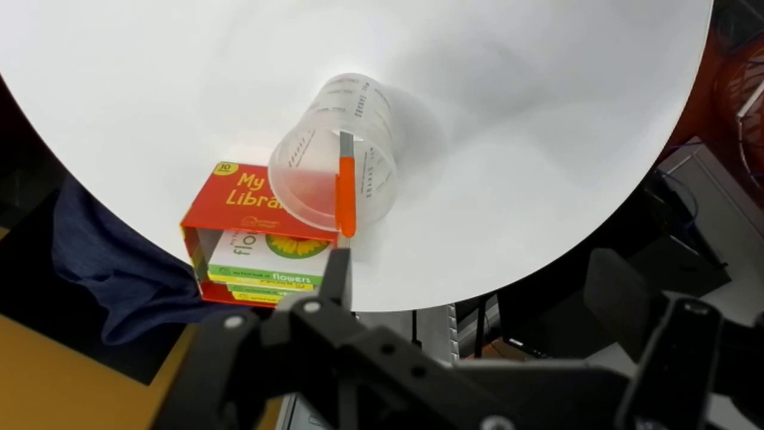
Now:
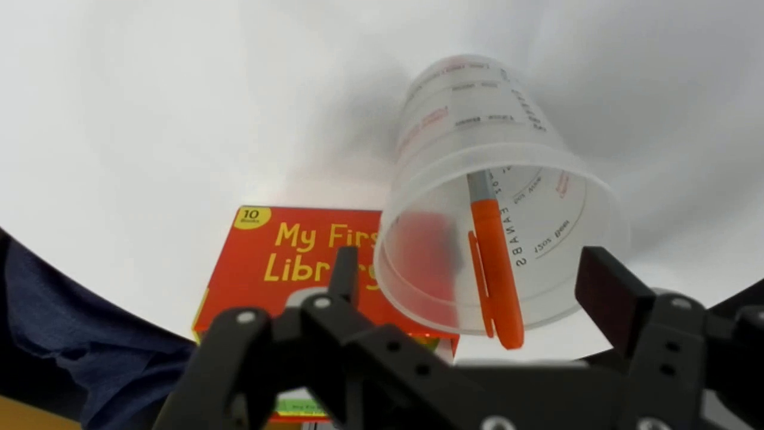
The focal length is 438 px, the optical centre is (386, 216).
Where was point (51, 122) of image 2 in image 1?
[104, 100]
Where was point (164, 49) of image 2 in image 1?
[173, 60]
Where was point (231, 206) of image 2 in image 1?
[213, 161]
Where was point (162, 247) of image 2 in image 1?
[168, 187]
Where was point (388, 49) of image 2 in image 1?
[304, 67]
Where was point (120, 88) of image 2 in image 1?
[147, 81]
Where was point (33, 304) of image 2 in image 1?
[74, 235]
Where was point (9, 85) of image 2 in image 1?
[82, 76]
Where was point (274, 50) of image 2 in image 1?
[237, 64]
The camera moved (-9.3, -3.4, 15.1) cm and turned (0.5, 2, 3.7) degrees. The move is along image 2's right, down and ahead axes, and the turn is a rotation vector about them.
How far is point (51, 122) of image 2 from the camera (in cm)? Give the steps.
Match in image 1: (104, 100)
Lens distortion: small
Corrected for the turn = (104, 100) rotated by (-0.5, -2, -3.7) degrees = (76, 121)
Disparity in x = 76 - 51 = 25 px
Pixels from centre = 76 - 386 = -310 px
Depth = (focal length × move right - pixels from centre × move ahead) / disparity = (438 × (-9.3) - (-310) × 15.1) / 25 = (-4073.4 - (-4681)) / 25 = 607.6 / 25 = 24.3 cm
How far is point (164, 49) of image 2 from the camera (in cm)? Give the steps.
Match in image 1: (173, 60)
Lens distortion: small
Corrected for the turn = (173, 60) rotated by (-0.5, -2, -3.7) degrees = (145, 76)
Disparity in y = 76 - 49 = 27 px
Pixels from centre = 76 - 216 = -140 px
Depth = (focal length × move down - pixels from centre × move ahead) / disparity = (438 × (-3.4) - (-140) × 15.1) / 27 = (-1489.2 - (-2114)) / 27 = 624.8 / 27 = 23.1 cm
